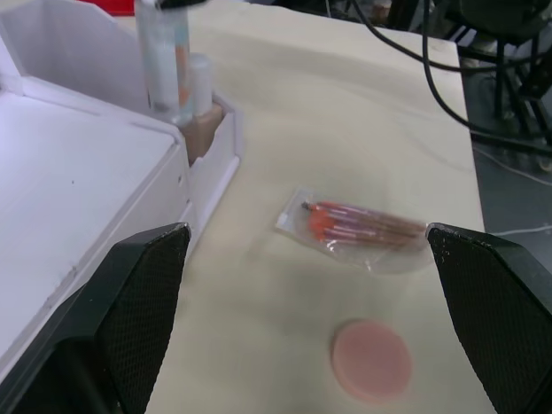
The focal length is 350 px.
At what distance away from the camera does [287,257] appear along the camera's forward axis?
1.014 ft

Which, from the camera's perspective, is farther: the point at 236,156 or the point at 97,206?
the point at 236,156

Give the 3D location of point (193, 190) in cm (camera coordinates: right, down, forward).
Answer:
(-6.7, -1.4, 28.3)

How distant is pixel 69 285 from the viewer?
0.15 m

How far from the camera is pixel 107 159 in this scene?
0.673 ft

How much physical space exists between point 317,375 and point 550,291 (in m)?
0.21

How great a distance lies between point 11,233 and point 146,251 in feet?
0.46

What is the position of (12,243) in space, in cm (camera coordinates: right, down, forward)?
(-12.5, 1.7, 16.3)

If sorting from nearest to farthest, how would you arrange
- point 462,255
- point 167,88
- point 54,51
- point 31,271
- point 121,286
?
1. point 121,286
2. point 462,255
3. point 31,271
4. point 167,88
5. point 54,51

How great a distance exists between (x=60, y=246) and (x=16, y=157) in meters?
0.08

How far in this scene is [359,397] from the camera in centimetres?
23.4

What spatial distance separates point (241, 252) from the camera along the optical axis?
310mm

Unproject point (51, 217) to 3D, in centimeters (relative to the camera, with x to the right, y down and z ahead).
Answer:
(-11.3, 0.5, 17.5)

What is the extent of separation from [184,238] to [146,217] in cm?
11.7

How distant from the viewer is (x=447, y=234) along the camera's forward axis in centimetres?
9.0

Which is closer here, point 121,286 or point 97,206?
point 121,286

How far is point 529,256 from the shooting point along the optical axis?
2.73 inches

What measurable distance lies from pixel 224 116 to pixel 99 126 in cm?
12.9

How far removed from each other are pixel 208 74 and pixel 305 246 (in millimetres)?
171

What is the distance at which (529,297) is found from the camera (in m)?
0.06

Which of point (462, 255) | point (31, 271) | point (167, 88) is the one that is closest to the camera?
point (462, 255)

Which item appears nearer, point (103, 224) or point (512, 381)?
point (512, 381)

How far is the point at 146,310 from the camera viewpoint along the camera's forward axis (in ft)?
0.23
